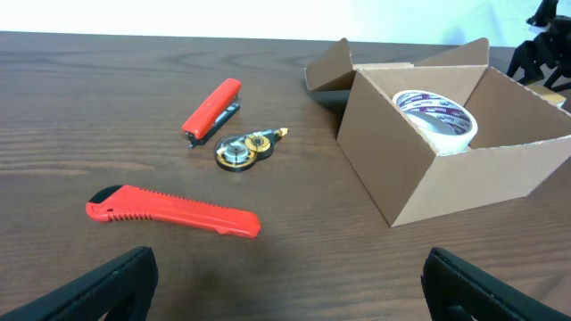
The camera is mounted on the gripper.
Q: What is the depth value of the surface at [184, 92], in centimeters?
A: 40.9 cm
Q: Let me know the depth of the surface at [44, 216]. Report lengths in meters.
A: 0.247 m
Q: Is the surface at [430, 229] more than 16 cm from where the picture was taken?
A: yep
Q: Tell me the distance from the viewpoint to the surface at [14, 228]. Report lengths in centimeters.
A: 23.5 cm
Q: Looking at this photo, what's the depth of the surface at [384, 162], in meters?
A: 0.276 m
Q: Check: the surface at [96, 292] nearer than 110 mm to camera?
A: yep
